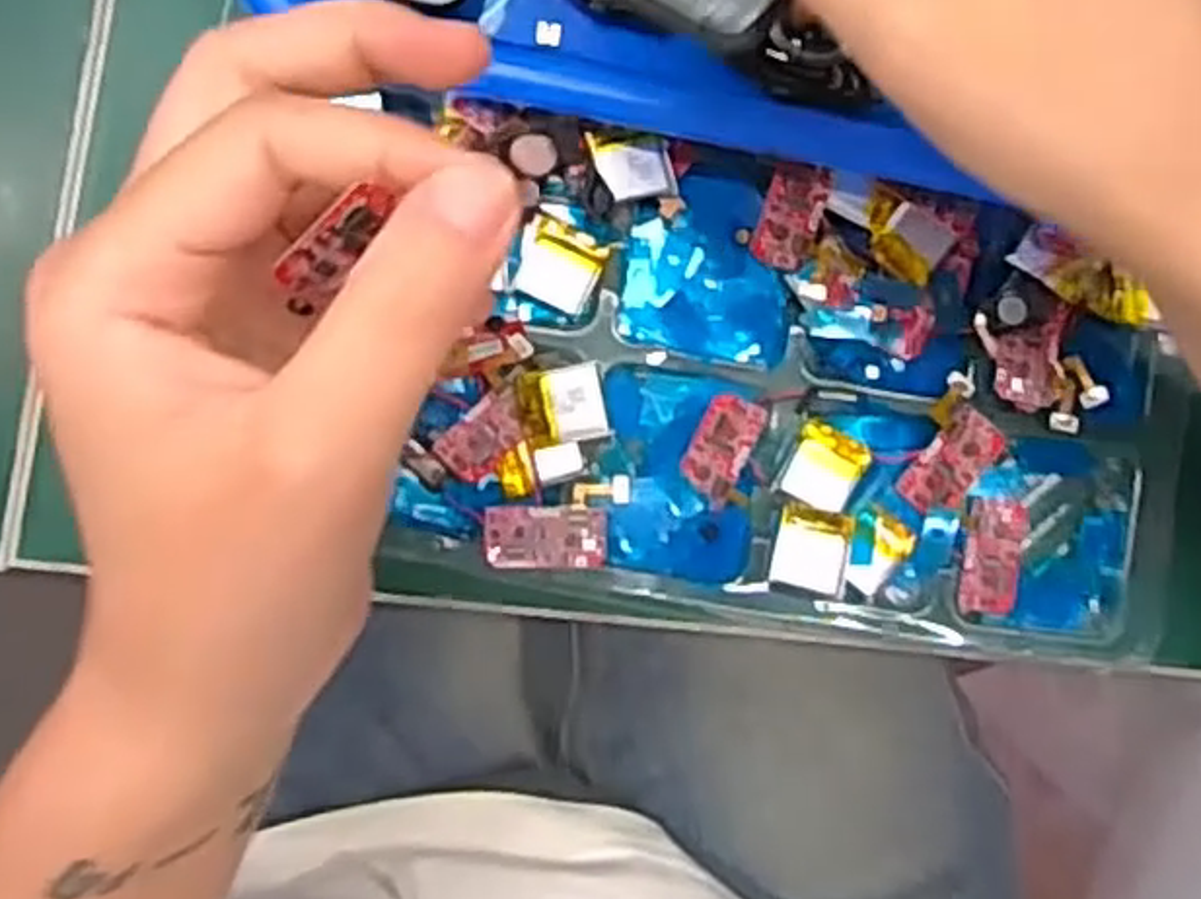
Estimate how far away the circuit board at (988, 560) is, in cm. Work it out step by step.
Opposite edges: (999, 497), (985, 623)
True size ~ 3.3 cm
Apparent size = sqrt((999 - 985)**2 + (623 - 497)**2) = 127 px
Focal length ~ 1240 px
Depth = focal length * true size / apparent size = 1240 * 3.3 / 127 = 32.2 cm
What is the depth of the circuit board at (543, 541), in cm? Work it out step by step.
Opposite edges: (481, 537), (606, 538)
True size ~ 3.0 cm
Apparent size = sqrt((606 - 481)**2 + (538 - 537)**2) = 125 px
Depth = focal length * true size / apparent size = 1240 * 3.0 / 125 = 29.8 cm
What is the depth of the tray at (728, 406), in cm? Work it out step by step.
Opposite edges: (405, 455), (1155, 550)
True size ~ 19.2 cm
Apparent size = sqrt((1155 - 405)**2 + (550 - 455)**2) = 756 px
Depth = focal length * true size / apparent size = 1240 * 19.2 / 756 = 31.5 cm
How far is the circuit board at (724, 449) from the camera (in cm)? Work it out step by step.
Opposite edges: (747, 398), (700, 495)
True size ~ 2.7 cm
Apparent size = sqrt((747 - 700)**2 + (495 - 398)**2) = 108 px
Depth = focal length * true size / apparent size = 1240 * 2.7 / 108 = 31.0 cm
